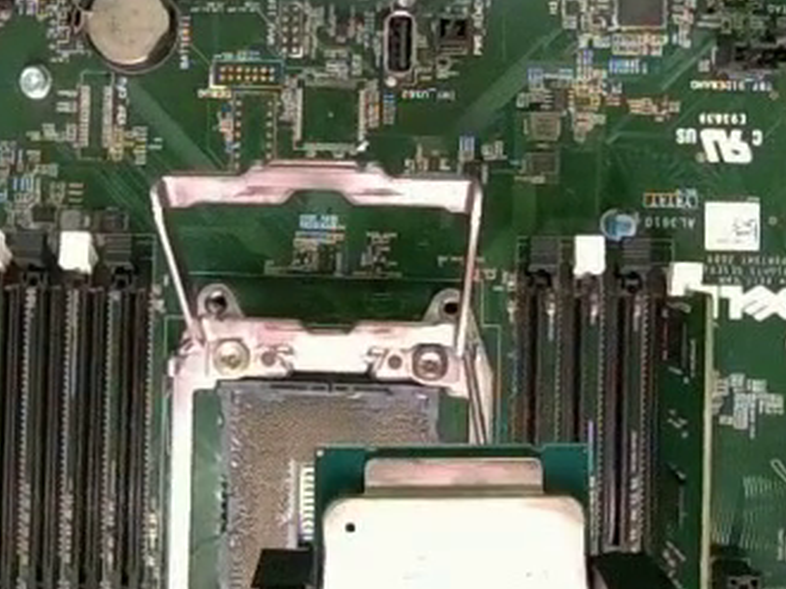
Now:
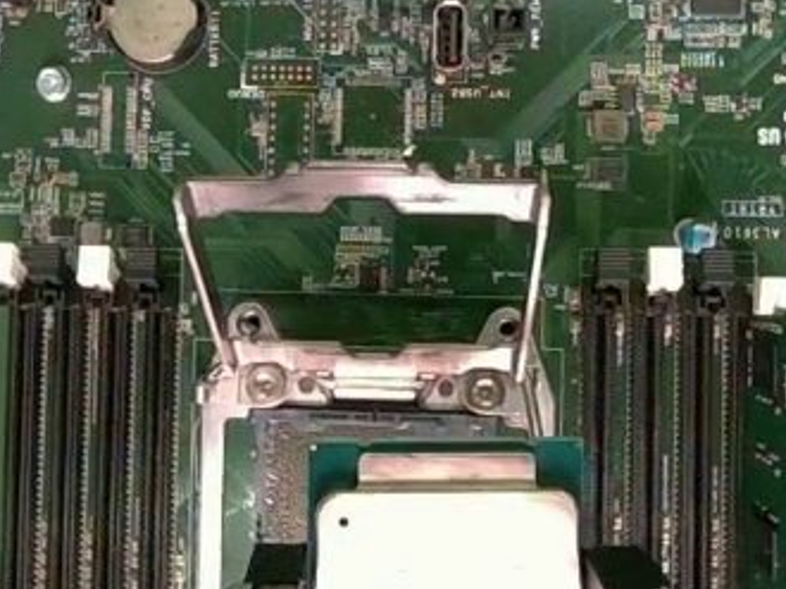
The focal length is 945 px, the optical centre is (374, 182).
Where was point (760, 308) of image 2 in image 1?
[673, 290]
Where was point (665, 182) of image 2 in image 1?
[593, 176]
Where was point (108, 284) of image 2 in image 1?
[87, 267]
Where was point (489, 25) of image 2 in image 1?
[436, 32]
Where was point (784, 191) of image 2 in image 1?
[699, 185]
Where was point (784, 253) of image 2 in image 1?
[699, 241]
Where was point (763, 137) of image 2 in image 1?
[681, 136]
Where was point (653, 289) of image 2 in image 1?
[580, 273]
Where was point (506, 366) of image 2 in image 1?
[448, 341]
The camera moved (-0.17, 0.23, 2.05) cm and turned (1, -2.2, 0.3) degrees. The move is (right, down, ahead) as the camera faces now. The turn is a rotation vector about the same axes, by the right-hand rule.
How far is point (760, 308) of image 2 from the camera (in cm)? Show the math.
Same point in image 1: (673, 290)
Lens distortion: small
With the camera's turn undone = (673, 290) rotated by (-1, 2.2, -0.3) degrees = (715, 307)
Parallax in x = 715 - 760 = -45 px
Pixels from centre = 715 - 374 = 341 px
Depth = (focal length * move right - pixels from centre * move ahead) / parallax = (945 * (-0.17) - 341 * 2.05) / (-45) = (-160.65 - 699.05) / (-45) = -859.7 / (-45) = 19.1 cm
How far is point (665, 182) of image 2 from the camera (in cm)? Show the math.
Same point in image 1: (593, 176)
Lens distortion: small
With the camera's turn undone = (593, 176) rotated by (-1, 2.2, -0.3) degrees = (632, 191)
Parallax in x = 632 - 665 = -33 px
Pixels from centre = 632 - 374 = 258 px
Depth = (focal length * move right - pixels from centre * move ahead) / parallax = (945 * (-0.17) - 258 * 2.05) / (-33) = (-160.65 - 528.9) / (-33) = -689.55 / (-33) = 20.9 cm
